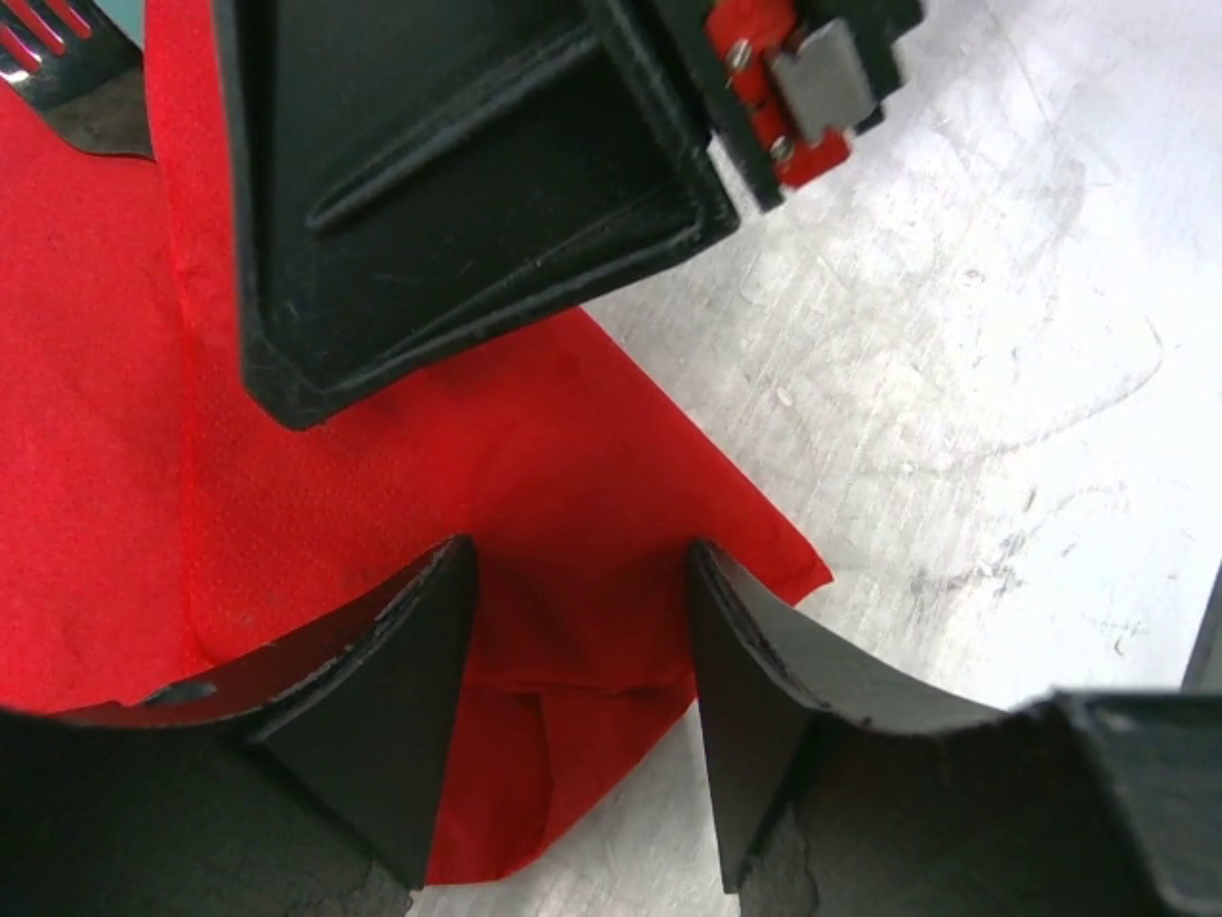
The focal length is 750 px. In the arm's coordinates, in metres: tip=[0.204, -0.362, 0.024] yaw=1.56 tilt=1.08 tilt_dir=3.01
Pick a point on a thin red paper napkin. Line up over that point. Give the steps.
Thin red paper napkin: pixel (180, 530)
Where the gripper would land: (581, 553)
Offset right in the picture ≈ -0.077 m
Offset up in the picture ≈ 0.003 m
Picture right, in the arm's axes = (cos(yaw), sin(yaw)) = (cos(1.56), sin(1.56)) = (0.011, 1.000)
Picture up, in the arm's axes = (-sin(yaw), cos(yaw)) = (-1.000, 0.011)
Move = offset right × picture right + offset up × picture up = -0.077 × (0.011, 1.000) + 0.003 × (-1.000, 0.011) = (-0.004, -0.077) m
Goal = tip + move = (0.204, -0.362) + (-0.004, -0.077) = (0.200, -0.439) m
Length of the move = √((-0.004)² + (-0.077)²) = 0.077 m
Already lined up (within 0.02 m)? 0.077 ≥ 0.02, so no
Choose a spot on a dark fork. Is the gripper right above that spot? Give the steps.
Dark fork: pixel (69, 62)
Where the gripper would land: (581, 553)
Offset right in the picture ≈ -0.106 m
Offset up in the picture ≈ 0.097 m
Picture right, in the arm's axes = (cos(yaw), sin(yaw)) = (cos(1.56), sin(1.56)) = (0.011, 1.000)
Picture up, in the arm's axes = (-sin(yaw), cos(yaw)) = (-1.000, 0.011)
Move = offset right × picture right + offset up × picture up = -0.106 × (0.011, 1.000) + 0.097 × (-1.000, 0.011) = (-0.098, -0.105) m
Goal = tip + move = (0.204, -0.362) + (-0.098, -0.105) = (0.106, -0.467) m
Length of the move = √((-0.098)² + (-0.105)²) = 0.144 m
Lined up (within 0.02 m)? 0.144 ≥ 0.02, so no
